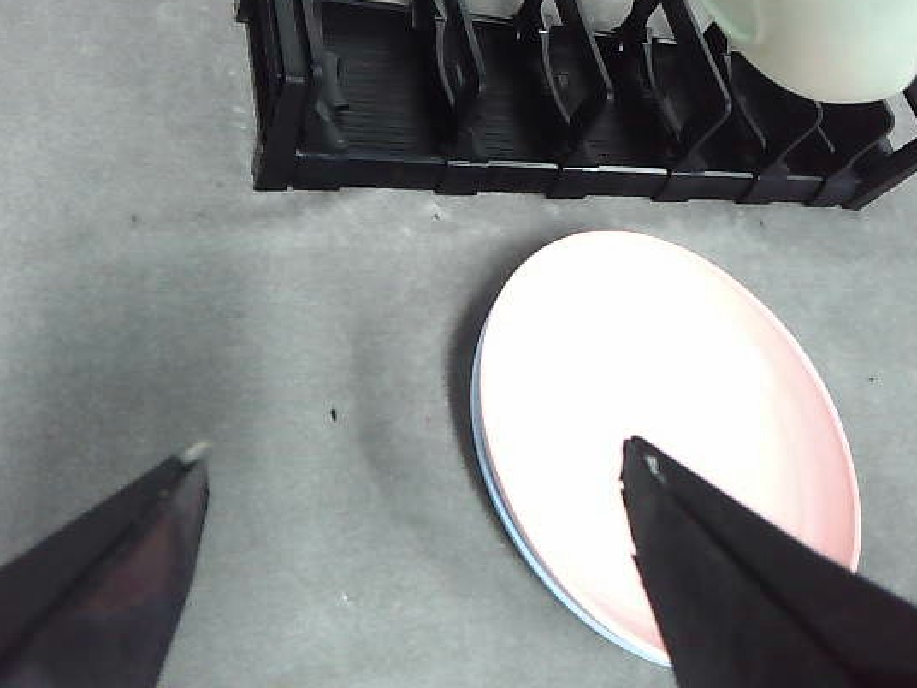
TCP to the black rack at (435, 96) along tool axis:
31.8 centimeters.
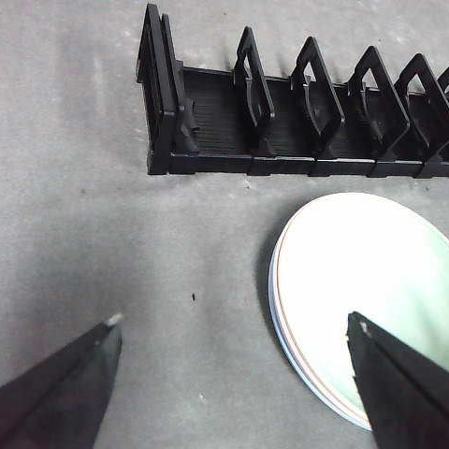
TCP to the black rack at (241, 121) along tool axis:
32.4 centimeters.
